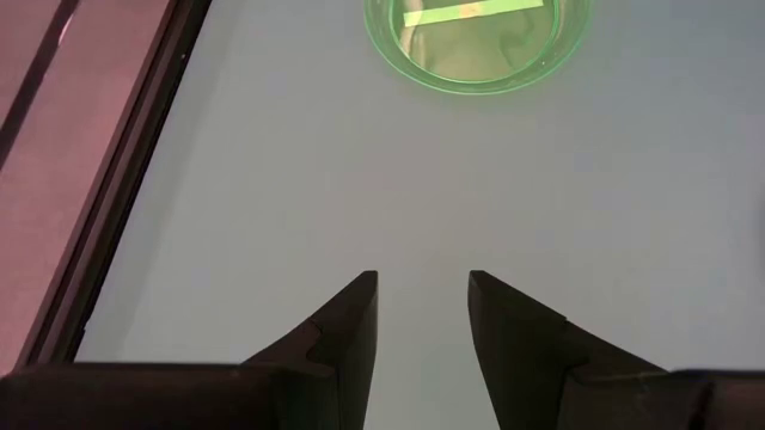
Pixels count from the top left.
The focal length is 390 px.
the lime-green plate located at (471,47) forward offset from the jaw tips along the approach axis - 197 mm
the lime-green plate lateral offset from the gripper axis - 49 mm to the right
